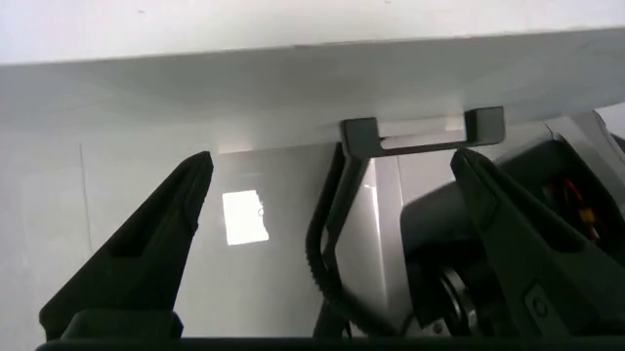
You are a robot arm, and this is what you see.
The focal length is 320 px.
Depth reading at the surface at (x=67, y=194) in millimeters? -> 503
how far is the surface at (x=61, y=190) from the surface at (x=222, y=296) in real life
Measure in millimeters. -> 313
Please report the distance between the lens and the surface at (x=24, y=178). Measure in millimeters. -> 486
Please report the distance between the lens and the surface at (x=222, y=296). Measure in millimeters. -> 567
